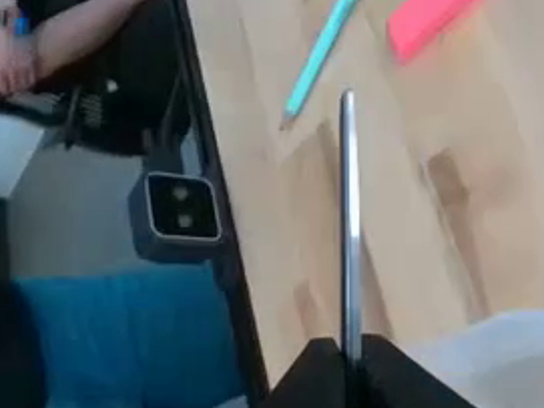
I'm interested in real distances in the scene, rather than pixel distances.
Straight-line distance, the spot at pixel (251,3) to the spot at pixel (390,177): 6.8 in.
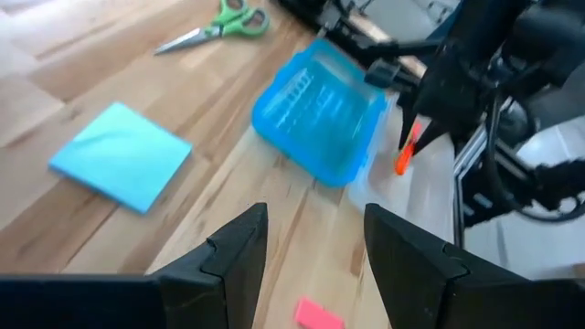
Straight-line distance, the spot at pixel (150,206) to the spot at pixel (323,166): 7.2 in.
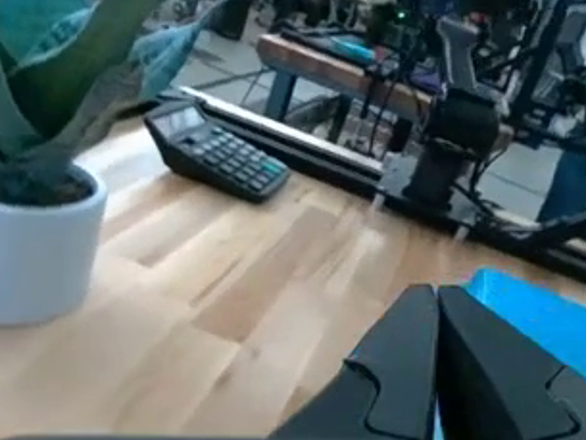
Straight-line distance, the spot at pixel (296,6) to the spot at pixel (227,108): 152.9 in.
